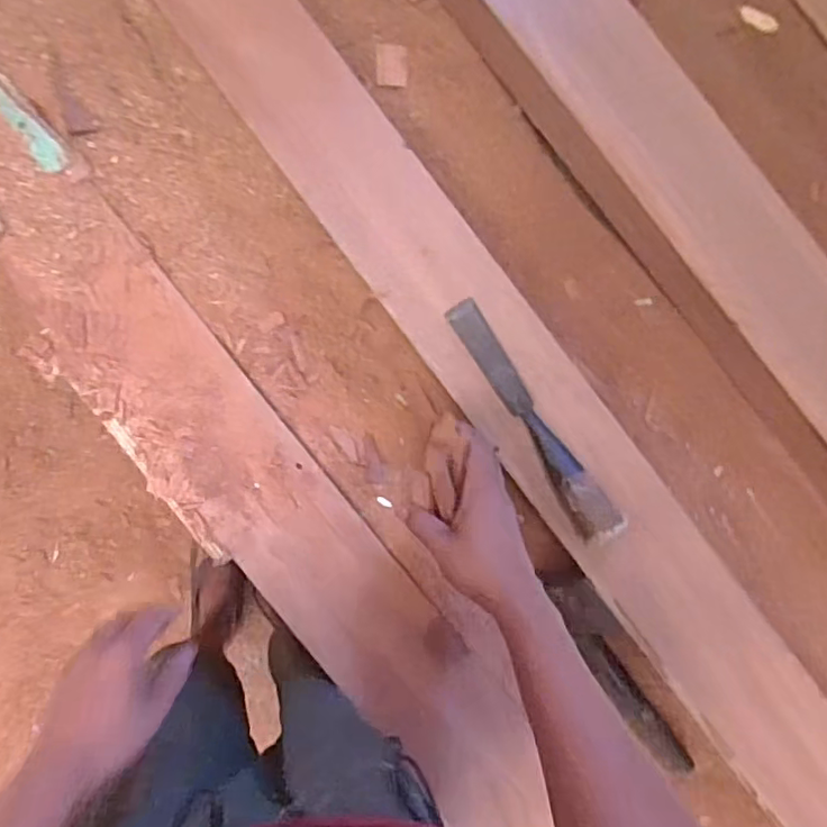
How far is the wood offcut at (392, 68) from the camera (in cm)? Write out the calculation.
Edges: (392, 43), (392, 88)
True size ≈ 4.6 cm
Size in the image = 88 − 43 = 45 px
Focal length ≈ 650 px
Depth = focal length × true size / size in the image = 650 × 4.6 / 45 = 66.4 cm
